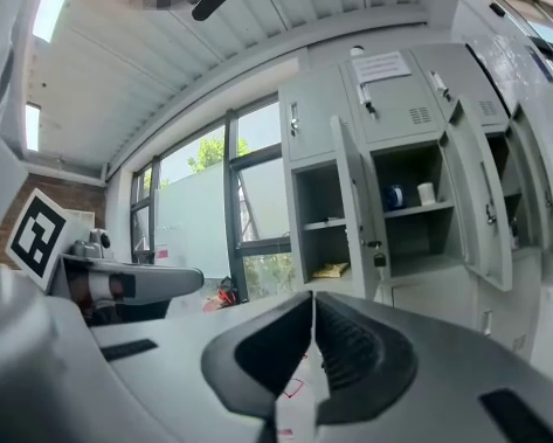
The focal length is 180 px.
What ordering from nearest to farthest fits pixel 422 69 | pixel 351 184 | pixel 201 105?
pixel 351 184 < pixel 422 69 < pixel 201 105

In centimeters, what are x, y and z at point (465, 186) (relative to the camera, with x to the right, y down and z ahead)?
(49.2, -8.3, 29.1)

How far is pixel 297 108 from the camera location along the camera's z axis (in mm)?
633

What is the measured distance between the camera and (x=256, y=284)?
174.0 centimetres

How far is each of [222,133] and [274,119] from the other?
0.70 metres

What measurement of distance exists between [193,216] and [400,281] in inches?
86.02

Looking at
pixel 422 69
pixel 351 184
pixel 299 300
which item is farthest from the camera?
pixel 422 69

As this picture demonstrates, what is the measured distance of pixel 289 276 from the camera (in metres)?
1.57

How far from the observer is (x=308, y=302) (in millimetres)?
106

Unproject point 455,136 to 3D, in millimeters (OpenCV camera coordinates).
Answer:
(436, -210, 265)

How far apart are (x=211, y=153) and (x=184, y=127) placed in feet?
1.84

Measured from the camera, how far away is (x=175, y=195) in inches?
92.17

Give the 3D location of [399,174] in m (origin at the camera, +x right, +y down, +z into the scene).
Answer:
(0.589, -0.223, 0.698)

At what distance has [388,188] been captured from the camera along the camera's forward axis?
0.52 meters

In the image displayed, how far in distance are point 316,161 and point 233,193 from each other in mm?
1271

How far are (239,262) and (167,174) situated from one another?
186.7cm

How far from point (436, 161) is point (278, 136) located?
138.1 centimetres

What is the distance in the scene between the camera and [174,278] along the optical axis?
0.511 feet

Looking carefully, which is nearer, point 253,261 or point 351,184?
point 351,184

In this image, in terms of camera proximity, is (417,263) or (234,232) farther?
(234,232)

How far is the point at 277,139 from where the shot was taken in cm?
155.9

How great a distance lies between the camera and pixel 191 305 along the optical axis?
1332 millimetres
